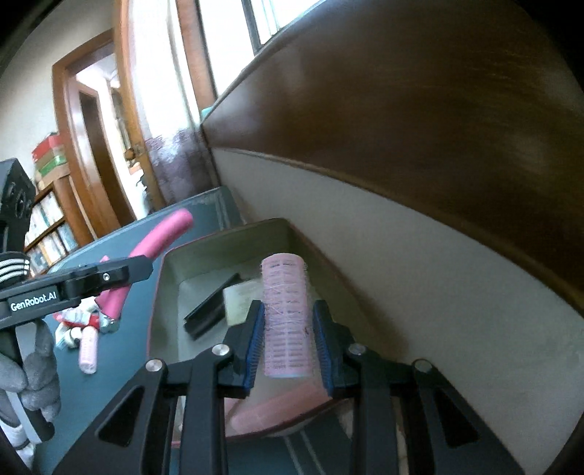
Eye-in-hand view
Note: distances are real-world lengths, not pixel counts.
From point (142, 227) to point (419, 365) it is 663 millimeters.
When point (378, 233) and point (142, 227) are compared by distance to the camera, the closer is point (378, 233).
Along the optical axis, point (275, 133) is offset behind point (419, 365) by 126 millimeters.
Of point (150, 287) and point (391, 221), the one sitting further away is point (150, 287).
Point (365, 296) is at a depth of 168 millimeters.
The distance separating point (275, 133) and point (391, 221) is roughly 135 millimeters.
